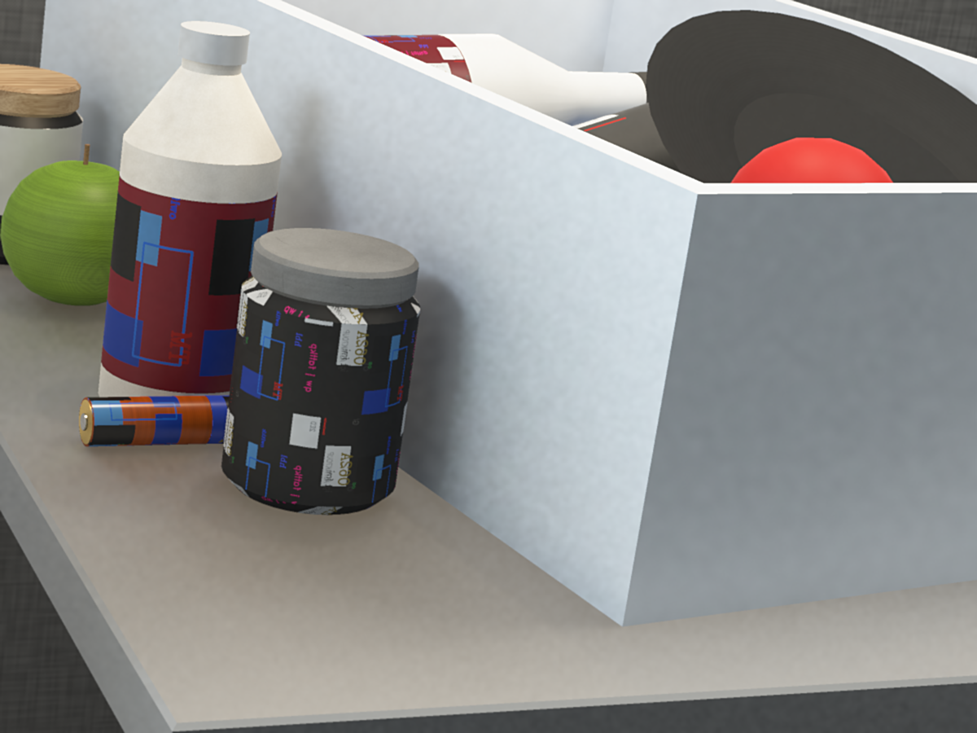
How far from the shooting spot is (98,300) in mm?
1161

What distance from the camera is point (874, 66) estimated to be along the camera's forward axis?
1196mm

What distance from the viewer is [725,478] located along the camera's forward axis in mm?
887

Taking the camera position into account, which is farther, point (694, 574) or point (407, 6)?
point (407, 6)

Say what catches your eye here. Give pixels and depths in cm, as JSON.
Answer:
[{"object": "jar", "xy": [322, 370], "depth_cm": 92.3}]

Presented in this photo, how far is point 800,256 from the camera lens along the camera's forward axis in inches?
34.27

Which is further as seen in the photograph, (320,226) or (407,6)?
(407,6)

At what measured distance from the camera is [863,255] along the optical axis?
34.95 inches

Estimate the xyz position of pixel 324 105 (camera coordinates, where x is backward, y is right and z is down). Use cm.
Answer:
(-105.7, -7.5, -11.9)

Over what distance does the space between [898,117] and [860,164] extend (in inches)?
9.11

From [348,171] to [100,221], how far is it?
161mm

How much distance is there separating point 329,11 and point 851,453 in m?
0.594

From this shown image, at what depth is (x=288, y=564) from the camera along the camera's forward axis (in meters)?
0.895

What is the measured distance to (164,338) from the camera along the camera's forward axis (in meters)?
1.016

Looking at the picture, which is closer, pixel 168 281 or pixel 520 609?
pixel 520 609

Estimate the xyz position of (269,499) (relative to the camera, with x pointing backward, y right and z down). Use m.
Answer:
(-0.944, -0.089, 0.054)

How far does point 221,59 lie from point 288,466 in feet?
0.613

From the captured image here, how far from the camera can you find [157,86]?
47.31 inches
